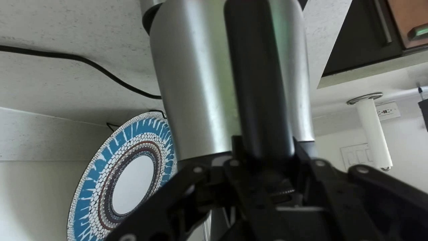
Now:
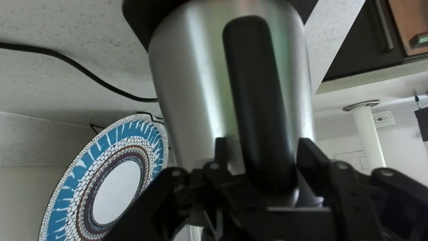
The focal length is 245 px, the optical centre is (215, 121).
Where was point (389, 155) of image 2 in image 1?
[395, 147]
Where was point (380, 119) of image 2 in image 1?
[384, 111]
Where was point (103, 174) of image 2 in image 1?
[120, 168]
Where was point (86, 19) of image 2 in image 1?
[110, 29]
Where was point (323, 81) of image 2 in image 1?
[323, 75]
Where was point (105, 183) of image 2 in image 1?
[122, 176]
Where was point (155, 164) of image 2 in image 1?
[167, 159]
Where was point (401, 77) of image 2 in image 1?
[400, 70]
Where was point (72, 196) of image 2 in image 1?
[94, 187]
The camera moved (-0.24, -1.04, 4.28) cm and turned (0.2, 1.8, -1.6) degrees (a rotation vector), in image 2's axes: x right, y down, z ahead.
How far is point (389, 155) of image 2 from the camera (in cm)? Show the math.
Same point in image 1: (395, 147)
Lens distortion: small
With the camera's turn undone = (395, 147) rotated by (-0.2, -1.8, 1.6) degrees = (383, 152)
Shift in x = 383 - 389 = -6 px, too small to triangulate
Estimated depth ≈ 116.7 cm
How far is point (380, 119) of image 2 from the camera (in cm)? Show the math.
Same point in image 1: (384, 111)
Lens distortion: small
With the camera's turn undone = (384, 111) rotated by (-0.2, -1.8, 1.6) degrees = (373, 117)
Shift in x = 373 - 380 = -7 px, too small to triangulate
Estimated depth ≈ 117.1 cm
